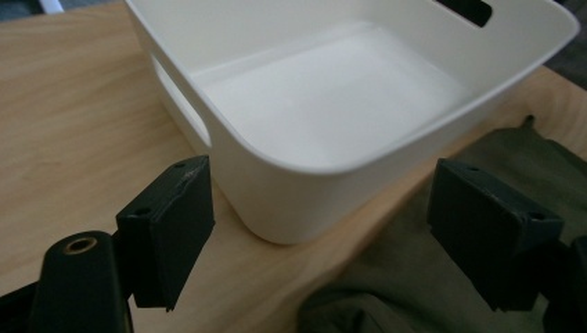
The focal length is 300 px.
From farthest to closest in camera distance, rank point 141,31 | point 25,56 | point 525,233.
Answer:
point 25,56 → point 141,31 → point 525,233

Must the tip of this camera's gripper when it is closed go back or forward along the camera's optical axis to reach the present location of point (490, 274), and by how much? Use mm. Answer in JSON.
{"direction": "back", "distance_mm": 39}

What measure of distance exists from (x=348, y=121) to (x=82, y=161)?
20.5 cm

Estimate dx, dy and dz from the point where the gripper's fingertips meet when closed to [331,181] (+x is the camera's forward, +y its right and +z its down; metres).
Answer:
(0.004, 0.005, -0.002)

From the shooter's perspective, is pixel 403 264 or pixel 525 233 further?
pixel 403 264

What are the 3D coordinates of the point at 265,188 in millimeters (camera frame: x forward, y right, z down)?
(129, -12, 9)

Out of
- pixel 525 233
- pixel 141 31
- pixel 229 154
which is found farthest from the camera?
pixel 141 31

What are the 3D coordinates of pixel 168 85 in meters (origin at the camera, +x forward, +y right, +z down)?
(0.188, -0.079, -0.051)

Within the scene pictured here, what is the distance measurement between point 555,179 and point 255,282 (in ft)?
0.768

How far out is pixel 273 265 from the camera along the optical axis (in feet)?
0.598

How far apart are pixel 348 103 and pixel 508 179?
0.141 m

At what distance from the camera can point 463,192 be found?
0.084 metres

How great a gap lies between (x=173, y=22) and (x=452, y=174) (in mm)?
225

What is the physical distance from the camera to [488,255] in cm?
7.5

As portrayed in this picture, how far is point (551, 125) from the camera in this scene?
0.291 m

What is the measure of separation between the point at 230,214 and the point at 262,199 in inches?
2.57

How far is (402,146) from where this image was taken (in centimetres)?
12.8

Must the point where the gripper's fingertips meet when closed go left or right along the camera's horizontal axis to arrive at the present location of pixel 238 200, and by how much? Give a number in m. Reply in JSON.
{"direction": "left", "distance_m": 0.041}

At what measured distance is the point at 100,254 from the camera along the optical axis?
6.0cm

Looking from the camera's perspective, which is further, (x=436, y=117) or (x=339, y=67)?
(x=339, y=67)

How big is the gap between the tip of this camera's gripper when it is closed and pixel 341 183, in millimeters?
16

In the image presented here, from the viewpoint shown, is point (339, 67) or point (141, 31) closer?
point (141, 31)

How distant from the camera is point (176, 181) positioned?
0.082m

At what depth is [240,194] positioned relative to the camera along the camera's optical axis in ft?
0.526

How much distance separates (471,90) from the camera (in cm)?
29.9

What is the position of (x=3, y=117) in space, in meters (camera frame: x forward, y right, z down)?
(0.223, -0.216, -0.037)

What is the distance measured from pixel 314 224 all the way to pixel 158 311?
97mm
